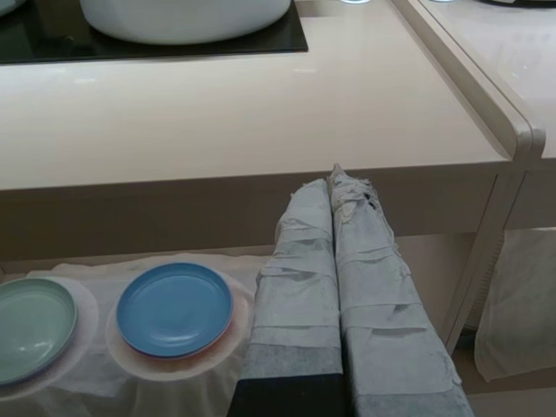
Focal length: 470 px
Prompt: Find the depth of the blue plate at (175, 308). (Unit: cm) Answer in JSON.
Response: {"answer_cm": 80.6}

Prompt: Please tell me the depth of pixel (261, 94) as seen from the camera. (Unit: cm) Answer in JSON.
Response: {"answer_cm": 53.7}

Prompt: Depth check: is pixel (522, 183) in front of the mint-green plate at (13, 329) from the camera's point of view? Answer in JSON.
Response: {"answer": true}

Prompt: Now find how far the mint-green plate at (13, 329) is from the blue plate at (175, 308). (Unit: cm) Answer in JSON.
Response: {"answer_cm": 26.8}

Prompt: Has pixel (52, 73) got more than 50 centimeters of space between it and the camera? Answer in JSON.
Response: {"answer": true}

